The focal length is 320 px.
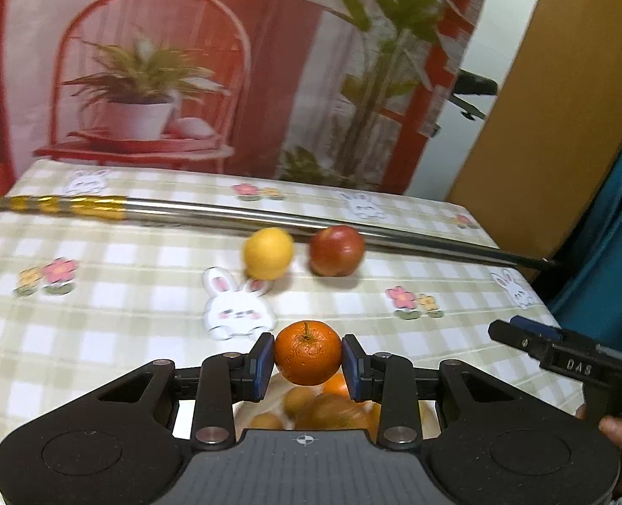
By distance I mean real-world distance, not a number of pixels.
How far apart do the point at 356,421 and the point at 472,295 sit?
0.34 m

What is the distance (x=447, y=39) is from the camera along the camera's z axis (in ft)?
1.97

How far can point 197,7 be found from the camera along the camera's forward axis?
1.417ft

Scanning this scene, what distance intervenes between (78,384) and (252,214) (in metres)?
0.28

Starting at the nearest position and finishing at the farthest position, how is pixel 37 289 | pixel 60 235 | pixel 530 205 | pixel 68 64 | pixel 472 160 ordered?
pixel 37 289 → pixel 60 235 → pixel 68 64 → pixel 530 205 → pixel 472 160

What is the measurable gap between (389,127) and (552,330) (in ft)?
2.06

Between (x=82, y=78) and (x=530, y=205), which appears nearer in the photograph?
(x=82, y=78)

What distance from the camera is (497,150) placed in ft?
2.03

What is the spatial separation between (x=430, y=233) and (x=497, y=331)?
0.34 m

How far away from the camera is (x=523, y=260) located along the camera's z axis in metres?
0.56

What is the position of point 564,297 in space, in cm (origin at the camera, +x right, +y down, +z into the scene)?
(61.6, 10.1, 58.8)

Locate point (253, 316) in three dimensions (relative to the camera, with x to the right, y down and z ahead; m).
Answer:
(-0.058, 0.064, 0.313)

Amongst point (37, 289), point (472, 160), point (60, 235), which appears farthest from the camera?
point (472, 160)

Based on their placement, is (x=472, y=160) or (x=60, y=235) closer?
(x=60, y=235)

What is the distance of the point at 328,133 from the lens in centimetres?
71.3

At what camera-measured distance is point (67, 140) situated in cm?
50.4

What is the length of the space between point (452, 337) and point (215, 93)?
1.977 feet

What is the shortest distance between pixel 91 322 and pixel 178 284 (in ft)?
0.34

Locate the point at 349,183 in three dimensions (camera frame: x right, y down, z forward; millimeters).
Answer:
(102, -181, 824)

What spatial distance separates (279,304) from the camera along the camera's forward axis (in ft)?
1.09

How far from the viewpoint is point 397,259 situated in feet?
1.50

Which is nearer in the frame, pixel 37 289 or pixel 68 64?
pixel 37 289

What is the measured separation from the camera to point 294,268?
38.3cm
